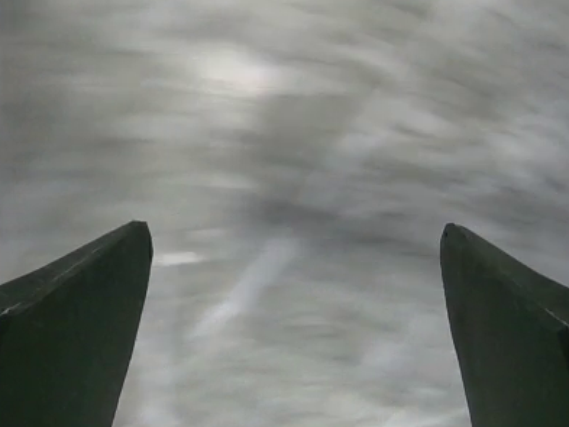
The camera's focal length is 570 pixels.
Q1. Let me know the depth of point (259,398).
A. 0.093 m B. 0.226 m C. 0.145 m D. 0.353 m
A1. B

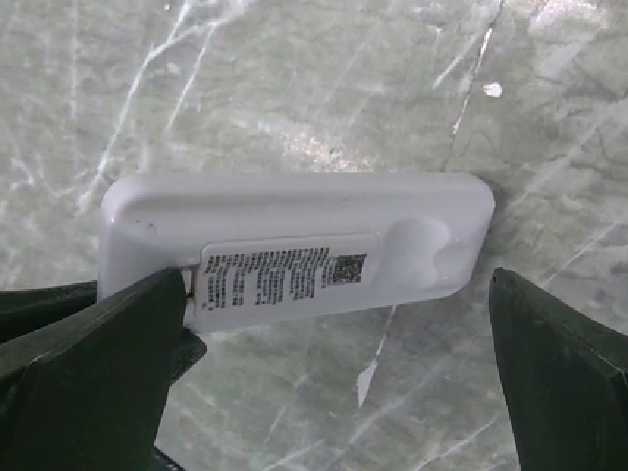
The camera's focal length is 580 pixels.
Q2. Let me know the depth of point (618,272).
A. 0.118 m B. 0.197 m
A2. B

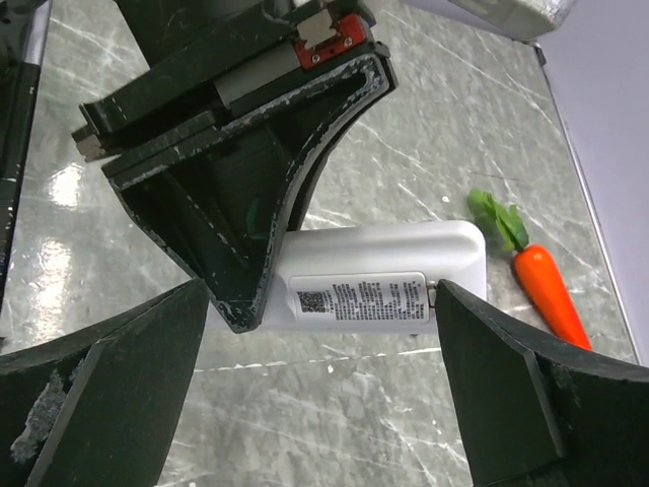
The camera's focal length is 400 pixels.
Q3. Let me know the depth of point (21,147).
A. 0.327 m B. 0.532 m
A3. A

